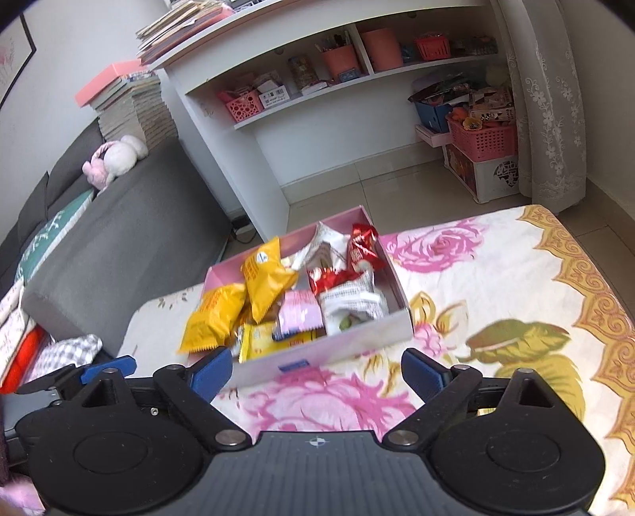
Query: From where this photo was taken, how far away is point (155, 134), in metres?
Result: 0.803 metres
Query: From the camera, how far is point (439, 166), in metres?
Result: 1.078 metres
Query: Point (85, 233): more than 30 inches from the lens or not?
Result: nope
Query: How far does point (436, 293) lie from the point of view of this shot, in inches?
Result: 12.1 inches
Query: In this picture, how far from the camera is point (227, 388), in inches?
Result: 12.4 inches
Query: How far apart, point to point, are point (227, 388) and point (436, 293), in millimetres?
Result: 261 millimetres
